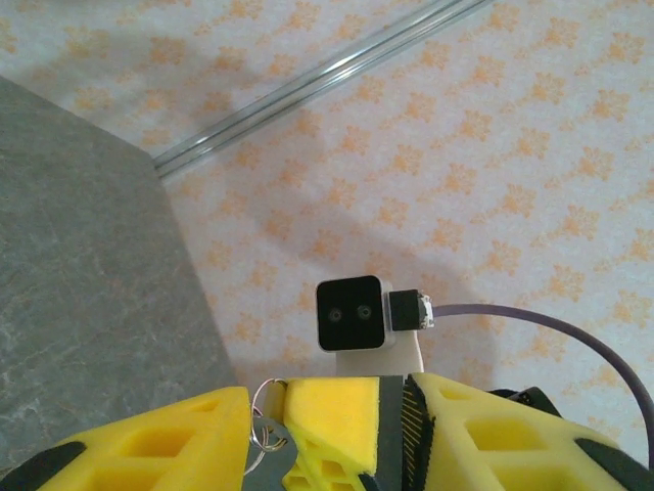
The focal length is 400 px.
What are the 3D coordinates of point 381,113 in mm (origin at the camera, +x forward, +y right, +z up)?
(693, 103, 230)

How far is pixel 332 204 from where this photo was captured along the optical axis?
69.4 cm

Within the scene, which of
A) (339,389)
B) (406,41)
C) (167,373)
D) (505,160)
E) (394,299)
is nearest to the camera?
(339,389)

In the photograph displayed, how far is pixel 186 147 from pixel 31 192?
0.343 m

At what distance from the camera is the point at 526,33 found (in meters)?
0.655

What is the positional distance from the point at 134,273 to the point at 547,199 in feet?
2.010

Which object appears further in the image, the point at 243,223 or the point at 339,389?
the point at 243,223

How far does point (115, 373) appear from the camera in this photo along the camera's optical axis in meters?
0.414

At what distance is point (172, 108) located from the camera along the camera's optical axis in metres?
0.639

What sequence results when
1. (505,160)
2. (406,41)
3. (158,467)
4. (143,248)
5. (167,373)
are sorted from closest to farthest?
(158,467) < (167,373) < (143,248) < (505,160) < (406,41)

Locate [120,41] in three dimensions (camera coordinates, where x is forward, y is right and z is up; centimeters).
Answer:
(48.6, -24.7, 25.0)

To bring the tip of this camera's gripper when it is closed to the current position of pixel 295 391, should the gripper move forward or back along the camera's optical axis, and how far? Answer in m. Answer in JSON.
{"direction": "forward", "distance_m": 0.045}

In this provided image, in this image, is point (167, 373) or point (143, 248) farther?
point (143, 248)

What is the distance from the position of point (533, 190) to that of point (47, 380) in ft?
2.187

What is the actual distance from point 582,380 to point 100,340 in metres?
0.643

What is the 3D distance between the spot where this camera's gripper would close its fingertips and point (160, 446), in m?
0.037

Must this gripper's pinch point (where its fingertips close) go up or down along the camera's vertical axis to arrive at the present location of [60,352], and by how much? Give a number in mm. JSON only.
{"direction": "down", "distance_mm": 62}

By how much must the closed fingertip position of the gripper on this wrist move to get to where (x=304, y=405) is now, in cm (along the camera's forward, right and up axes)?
(4.3, -0.7, -1.9)

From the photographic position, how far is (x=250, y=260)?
71.4 centimetres

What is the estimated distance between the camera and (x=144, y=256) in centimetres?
56.1

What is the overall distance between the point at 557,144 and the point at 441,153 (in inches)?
6.91

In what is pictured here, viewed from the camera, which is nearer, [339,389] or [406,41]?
[339,389]

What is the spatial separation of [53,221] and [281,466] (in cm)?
41.0

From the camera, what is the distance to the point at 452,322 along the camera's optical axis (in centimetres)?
63.2

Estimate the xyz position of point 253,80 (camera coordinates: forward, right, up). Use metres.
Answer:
(0.659, -0.112, 0.273)

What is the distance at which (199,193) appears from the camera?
74.9 centimetres

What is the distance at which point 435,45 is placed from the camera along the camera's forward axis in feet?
2.246
